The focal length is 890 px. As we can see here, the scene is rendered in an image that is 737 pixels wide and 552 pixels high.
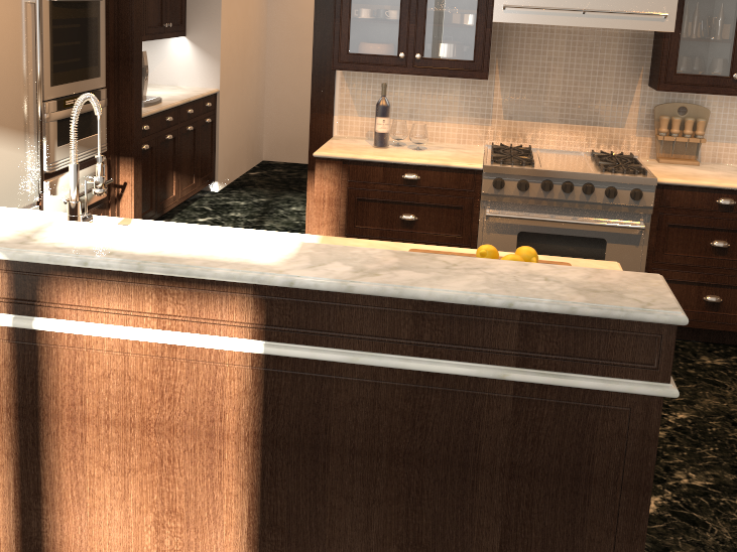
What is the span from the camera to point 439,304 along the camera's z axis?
7.25 feet

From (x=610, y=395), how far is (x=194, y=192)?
5.49 metres

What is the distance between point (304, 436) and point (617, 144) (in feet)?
11.5

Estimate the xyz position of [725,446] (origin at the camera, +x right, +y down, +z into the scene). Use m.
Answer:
(1.50, 0.71, 3.85)

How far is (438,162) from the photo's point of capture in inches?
189

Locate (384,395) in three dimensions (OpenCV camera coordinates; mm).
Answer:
(41, 300, 2314)

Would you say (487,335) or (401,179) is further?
(401,179)

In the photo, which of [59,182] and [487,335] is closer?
[487,335]

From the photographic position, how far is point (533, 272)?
7.74 feet

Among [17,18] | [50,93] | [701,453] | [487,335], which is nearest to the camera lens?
[487,335]

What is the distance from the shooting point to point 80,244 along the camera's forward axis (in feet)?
7.84

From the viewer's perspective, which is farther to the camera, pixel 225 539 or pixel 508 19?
pixel 508 19

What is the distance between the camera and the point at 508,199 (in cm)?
479

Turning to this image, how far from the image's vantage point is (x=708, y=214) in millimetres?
4708

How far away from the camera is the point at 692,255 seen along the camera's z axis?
479cm

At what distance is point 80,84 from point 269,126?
13.7ft

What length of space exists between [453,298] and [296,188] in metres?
6.00

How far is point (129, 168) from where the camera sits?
18.8 feet

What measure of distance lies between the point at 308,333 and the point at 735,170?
11.8 ft

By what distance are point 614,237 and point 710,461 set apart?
4.73 feet

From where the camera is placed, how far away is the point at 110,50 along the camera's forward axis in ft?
17.6

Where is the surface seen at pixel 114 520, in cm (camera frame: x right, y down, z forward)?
(-70, 66, 254)

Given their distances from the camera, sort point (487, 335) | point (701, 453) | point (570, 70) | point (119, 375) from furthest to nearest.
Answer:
point (570, 70)
point (701, 453)
point (119, 375)
point (487, 335)
